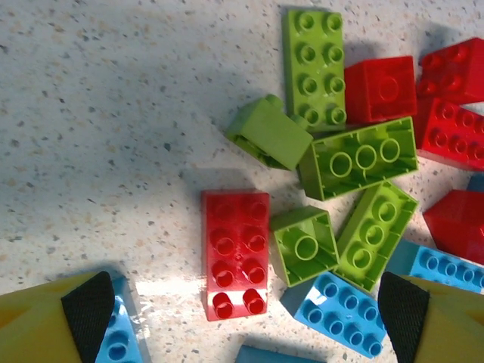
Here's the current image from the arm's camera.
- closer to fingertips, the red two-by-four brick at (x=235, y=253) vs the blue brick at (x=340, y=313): The red two-by-four brick
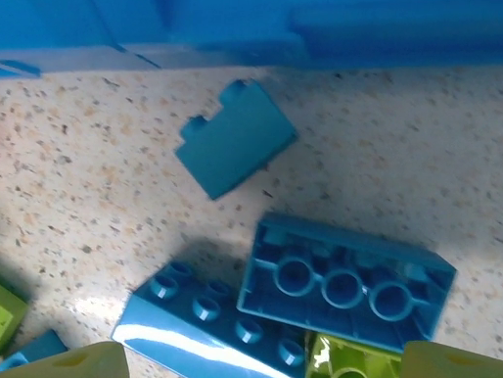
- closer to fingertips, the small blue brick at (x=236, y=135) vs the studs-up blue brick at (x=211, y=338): The studs-up blue brick
